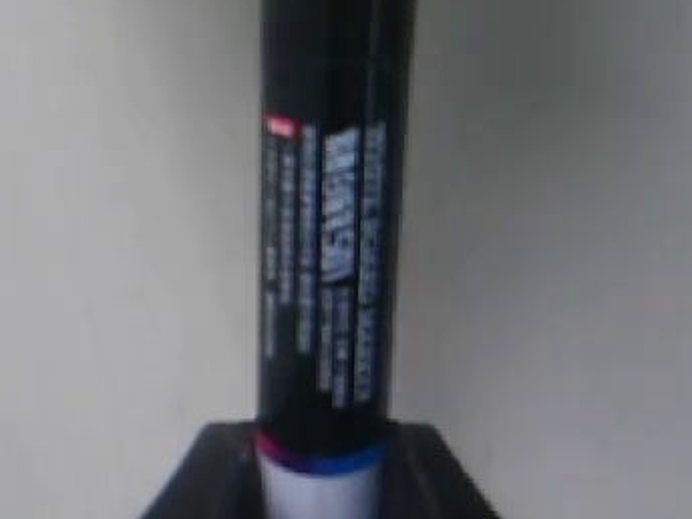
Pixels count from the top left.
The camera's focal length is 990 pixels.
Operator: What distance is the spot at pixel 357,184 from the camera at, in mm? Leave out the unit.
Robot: 86
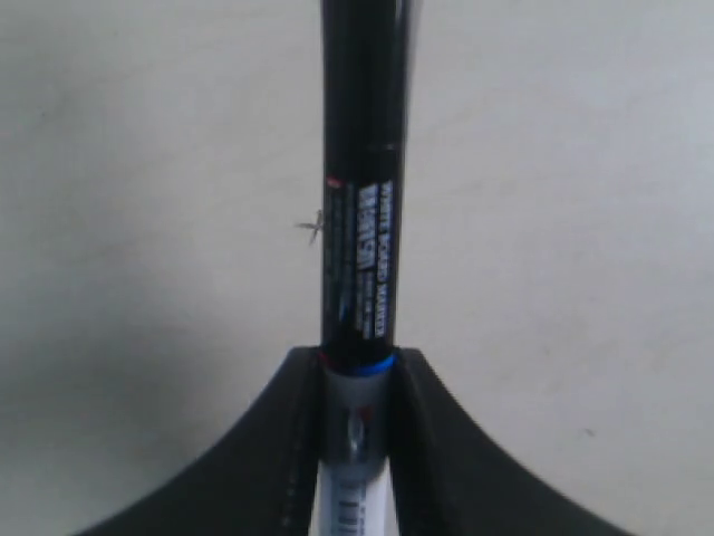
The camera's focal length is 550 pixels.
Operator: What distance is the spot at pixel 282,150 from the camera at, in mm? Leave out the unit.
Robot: 136
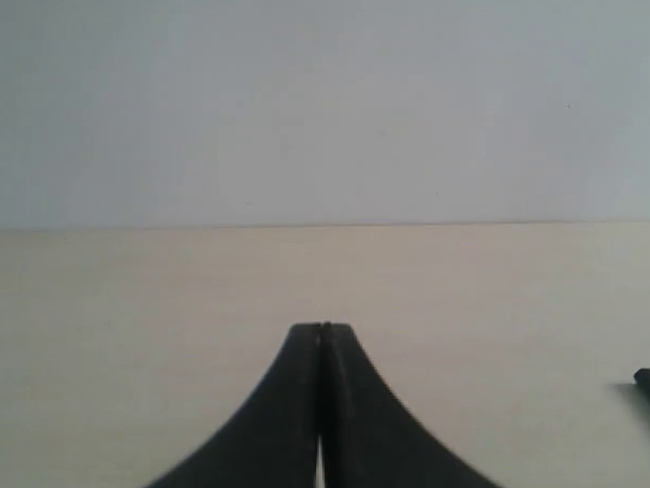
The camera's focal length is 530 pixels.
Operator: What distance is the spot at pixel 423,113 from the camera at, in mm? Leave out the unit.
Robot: 628
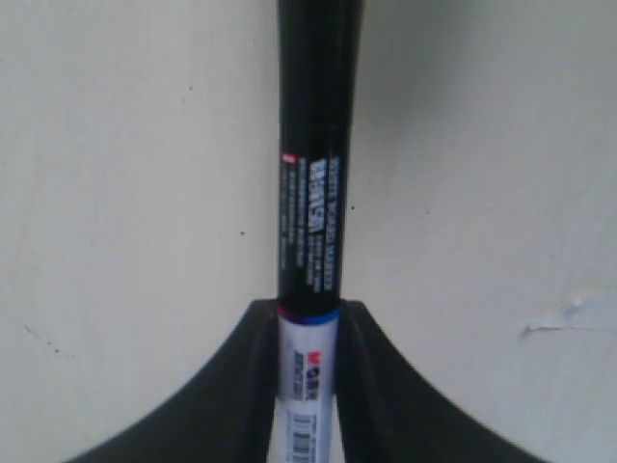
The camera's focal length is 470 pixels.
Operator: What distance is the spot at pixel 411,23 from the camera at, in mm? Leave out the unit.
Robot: 133
